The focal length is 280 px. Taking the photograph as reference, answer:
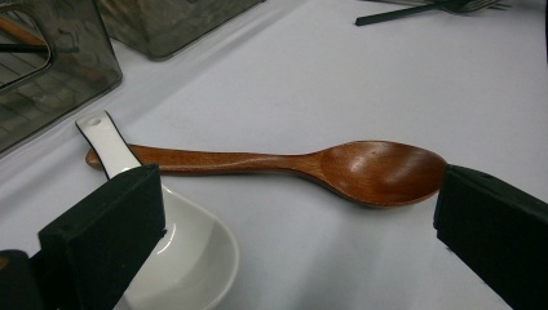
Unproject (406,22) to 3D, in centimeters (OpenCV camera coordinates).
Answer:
(13.6, -13.6, 28.6)

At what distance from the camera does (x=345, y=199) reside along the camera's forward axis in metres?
0.150

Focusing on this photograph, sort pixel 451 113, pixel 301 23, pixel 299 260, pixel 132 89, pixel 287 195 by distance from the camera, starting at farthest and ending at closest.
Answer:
pixel 301 23, pixel 451 113, pixel 132 89, pixel 287 195, pixel 299 260

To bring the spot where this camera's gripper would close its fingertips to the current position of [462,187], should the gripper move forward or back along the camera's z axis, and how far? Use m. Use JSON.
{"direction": "back", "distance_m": 0.044}

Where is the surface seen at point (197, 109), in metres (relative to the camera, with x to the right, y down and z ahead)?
(-0.049, -0.029, 0.179)

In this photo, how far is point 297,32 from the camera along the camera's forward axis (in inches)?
9.87

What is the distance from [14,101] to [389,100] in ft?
0.734

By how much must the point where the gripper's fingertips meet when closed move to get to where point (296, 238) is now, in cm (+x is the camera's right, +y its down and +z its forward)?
(0.1, 3.2, 2.0)

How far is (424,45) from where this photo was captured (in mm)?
261

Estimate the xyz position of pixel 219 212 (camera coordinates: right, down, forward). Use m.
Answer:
(-0.027, 0.028, 0.138)

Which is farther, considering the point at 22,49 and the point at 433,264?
the point at 22,49

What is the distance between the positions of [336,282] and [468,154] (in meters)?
0.127

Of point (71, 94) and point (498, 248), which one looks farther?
point (71, 94)

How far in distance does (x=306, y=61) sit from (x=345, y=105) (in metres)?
0.055

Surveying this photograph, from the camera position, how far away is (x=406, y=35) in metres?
0.270

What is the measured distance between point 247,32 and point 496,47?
0.799ft

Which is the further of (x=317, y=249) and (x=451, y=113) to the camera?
(x=451, y=113)

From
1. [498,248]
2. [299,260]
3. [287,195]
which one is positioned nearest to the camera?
[498,248]

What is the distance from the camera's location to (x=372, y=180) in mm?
149

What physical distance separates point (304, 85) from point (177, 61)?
9.6 cm

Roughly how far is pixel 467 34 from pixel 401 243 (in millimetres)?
260

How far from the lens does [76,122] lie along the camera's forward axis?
5.99 inches

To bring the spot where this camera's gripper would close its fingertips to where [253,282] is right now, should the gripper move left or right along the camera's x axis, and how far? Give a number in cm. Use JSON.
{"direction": "left", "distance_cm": 1.8}

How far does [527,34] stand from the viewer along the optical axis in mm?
296

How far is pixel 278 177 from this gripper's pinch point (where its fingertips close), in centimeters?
4.2

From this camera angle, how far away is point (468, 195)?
68mm

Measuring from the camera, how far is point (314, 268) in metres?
0.126
